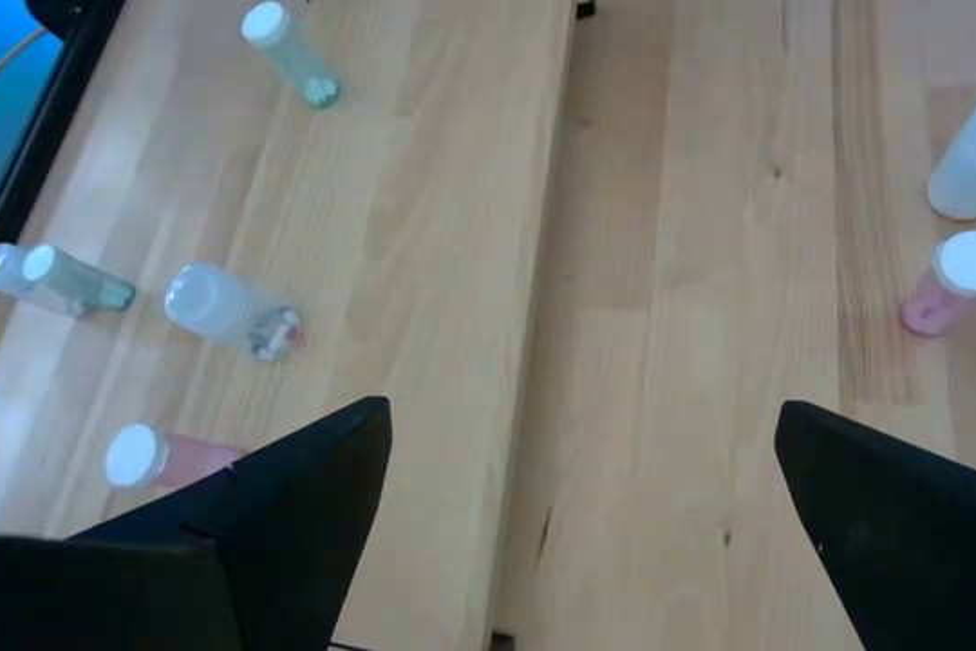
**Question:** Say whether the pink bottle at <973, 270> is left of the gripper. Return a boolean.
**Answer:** false

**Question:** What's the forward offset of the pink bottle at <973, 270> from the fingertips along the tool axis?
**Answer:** roughly 5.1 in

